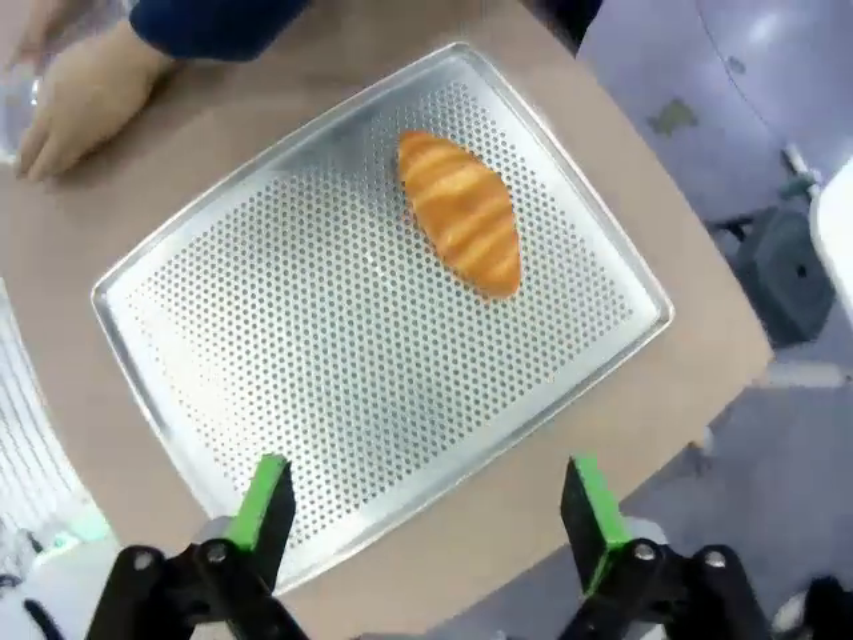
Any idea how wide the bread at column 460, row 200 is (millimetres)? Use a full sentence.
The physical width of the bread at column 460, row 200 comes out to 66 millimetres.

Estimate how far the bread at column 460, row 200 lies from the perforated metal tray at column 291, row 320 in the physical scene. (in millimetres) Use a full sentence.
The perforated metal tray at column 291, row 320 and the bread at column 460, row 200 are 158 millimetres apart.

I'd like the distance from the camera to the bread at column 460, row 200. (in millimetres) Use a full sentence.
Along the camera's viewing axis, the bread at column 460, row 200 is 323 millimetres out.

How long is the bread at column 460, row 200, as best you can tell (millimetres)? Use a full sentence.
The maximum extent of the bread at column 460, row 200 is roughly 138 millimetres.

